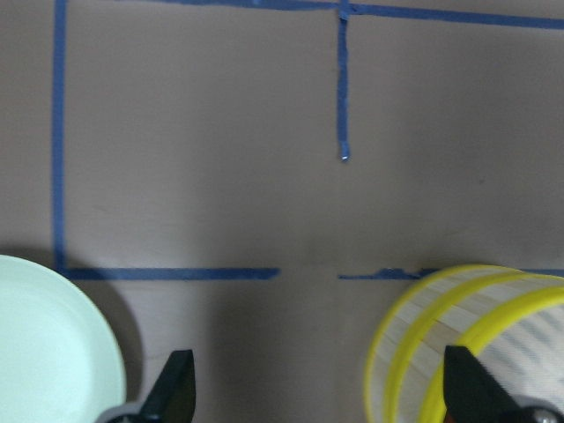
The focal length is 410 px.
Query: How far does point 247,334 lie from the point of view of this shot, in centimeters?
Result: About 35.7 cm.
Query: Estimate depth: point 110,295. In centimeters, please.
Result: I'd say 34.8 cm.
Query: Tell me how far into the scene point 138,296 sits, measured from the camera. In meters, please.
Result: That's 0.350 m.
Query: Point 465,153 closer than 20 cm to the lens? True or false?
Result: False.
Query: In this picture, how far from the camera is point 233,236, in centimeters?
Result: Maybe 35.8 cm.
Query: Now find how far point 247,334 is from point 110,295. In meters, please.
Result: Approximately 0.121 m.
